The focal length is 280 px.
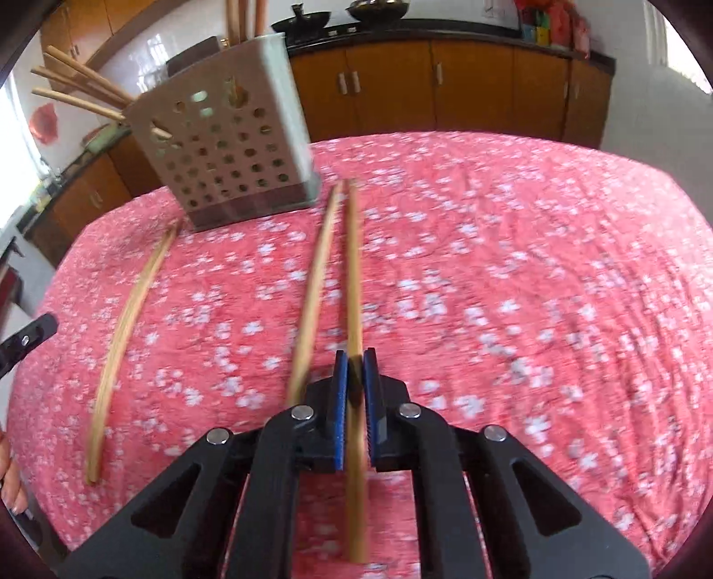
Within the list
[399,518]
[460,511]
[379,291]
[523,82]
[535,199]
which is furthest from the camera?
[523,82]

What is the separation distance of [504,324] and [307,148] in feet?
0.665

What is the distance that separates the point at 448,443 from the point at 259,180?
22.0cm

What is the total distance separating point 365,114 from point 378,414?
1.390 m

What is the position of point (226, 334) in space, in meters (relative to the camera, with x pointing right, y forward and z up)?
(-0.082, 0.158, -0.028)

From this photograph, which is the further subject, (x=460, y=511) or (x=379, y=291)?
(x=379, y=291)

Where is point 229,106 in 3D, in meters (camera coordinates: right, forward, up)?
(-0.088, 0.145, 0.127)

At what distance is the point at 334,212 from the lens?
21.0cm

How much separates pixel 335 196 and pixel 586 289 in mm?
208

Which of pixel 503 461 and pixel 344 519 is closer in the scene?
pixel 503 461

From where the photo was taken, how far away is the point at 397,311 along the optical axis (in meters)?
0.150

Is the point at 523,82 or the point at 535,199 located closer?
the point at 535,199

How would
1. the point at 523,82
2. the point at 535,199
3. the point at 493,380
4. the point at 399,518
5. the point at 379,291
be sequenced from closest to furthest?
1. the point at 399,518
2. the point at 493,380
3. the point at 379,291
4. the point at 535,199
5. the point at 523,82

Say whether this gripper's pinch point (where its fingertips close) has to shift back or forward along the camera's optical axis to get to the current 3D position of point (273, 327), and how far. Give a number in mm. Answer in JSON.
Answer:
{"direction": "forward", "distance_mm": 27}

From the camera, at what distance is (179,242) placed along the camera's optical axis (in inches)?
9.24

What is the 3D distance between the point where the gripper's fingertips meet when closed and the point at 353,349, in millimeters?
9

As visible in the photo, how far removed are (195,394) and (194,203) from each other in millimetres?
172

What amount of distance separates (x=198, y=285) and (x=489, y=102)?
1502 millimetres

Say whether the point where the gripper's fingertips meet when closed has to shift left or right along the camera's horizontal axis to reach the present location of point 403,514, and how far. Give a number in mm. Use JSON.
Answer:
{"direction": "right", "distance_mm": 19}

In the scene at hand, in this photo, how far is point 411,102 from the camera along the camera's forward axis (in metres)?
1.086

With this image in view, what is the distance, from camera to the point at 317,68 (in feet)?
3.091

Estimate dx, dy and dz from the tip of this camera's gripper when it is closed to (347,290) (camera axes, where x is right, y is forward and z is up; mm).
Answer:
(-6, 33, 36)

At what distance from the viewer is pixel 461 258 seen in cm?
16.6

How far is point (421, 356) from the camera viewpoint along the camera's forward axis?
0.132 meters

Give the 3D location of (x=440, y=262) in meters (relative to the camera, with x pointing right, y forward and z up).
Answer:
(0.053, 0.167, 0.017)

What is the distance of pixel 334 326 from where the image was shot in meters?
0.150

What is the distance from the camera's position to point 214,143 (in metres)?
0.168
